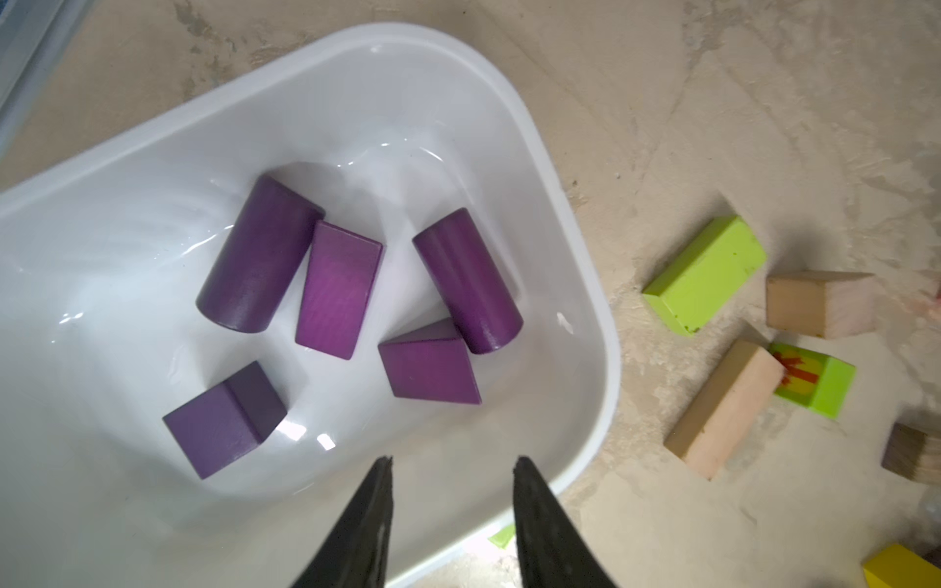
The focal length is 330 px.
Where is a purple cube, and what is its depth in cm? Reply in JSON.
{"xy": [223, 423], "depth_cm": 13.7}
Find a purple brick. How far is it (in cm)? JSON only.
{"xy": [344, 254], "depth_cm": 14.3}
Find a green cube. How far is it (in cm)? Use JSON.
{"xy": [723, 256], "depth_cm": 17.5}
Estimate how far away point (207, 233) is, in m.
0.156
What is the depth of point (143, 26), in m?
0.148
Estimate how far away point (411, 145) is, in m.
0.162
